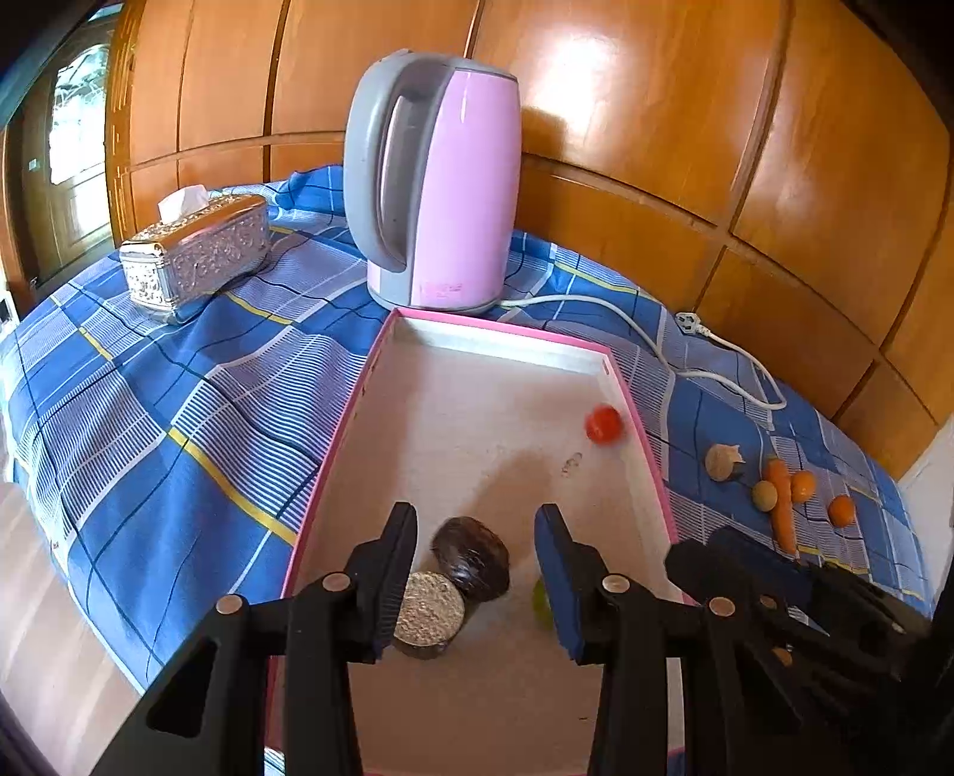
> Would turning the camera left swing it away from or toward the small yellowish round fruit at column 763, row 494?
away from
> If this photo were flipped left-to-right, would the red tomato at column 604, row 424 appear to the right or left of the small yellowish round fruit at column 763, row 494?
right
